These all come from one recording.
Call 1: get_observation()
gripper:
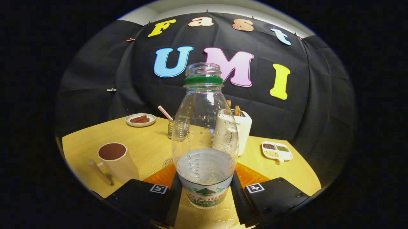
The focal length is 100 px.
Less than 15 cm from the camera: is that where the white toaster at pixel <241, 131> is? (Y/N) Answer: N
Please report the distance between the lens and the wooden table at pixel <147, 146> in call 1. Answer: 34.5 cm
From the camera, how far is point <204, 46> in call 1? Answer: 57.5 cm
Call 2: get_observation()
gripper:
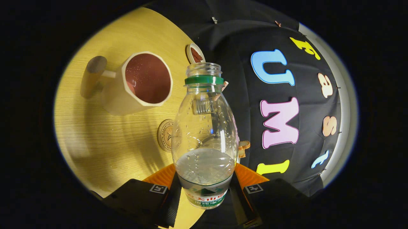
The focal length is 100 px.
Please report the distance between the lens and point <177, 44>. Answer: 36.7 cm
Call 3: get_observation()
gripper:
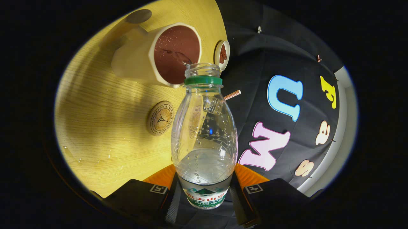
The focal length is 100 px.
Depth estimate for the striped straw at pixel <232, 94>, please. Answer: 31.8 cm
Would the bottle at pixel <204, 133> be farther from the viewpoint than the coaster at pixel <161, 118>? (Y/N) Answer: N
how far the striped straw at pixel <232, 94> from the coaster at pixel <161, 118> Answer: 22.6 cm
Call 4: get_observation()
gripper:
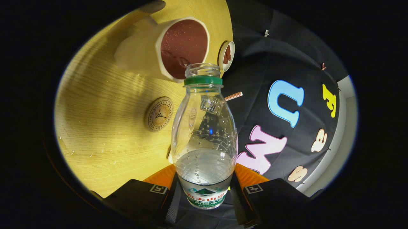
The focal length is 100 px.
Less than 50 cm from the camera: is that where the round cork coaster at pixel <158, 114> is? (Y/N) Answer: Y
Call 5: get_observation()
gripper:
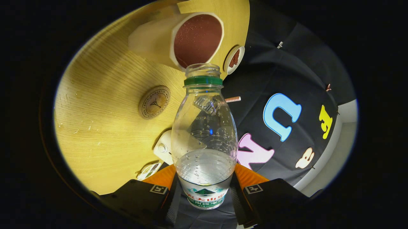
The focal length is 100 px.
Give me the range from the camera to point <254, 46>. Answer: 64.9 cm
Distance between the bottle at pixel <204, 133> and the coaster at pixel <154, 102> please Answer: 19.3 cm
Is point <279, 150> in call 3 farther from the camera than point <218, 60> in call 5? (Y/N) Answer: Y
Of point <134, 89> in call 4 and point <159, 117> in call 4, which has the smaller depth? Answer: point <134, 89> in call 4
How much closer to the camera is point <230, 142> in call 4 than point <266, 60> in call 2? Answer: 44.9 cm
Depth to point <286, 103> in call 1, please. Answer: 56.0 cm
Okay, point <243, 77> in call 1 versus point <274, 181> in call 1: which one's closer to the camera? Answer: point <274, 181> in call 1
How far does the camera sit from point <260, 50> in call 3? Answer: 59.5 cm
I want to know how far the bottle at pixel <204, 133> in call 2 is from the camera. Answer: 7.9 cm
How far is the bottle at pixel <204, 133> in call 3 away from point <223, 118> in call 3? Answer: 2.1 cm
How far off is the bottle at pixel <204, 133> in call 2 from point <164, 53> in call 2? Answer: 38.6 cm
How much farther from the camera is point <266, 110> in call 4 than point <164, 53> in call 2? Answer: 30.6 cm
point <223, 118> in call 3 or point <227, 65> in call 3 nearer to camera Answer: point <223, 118> in call 3
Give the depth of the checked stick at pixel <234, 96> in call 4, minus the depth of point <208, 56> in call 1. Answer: -26.7 cm
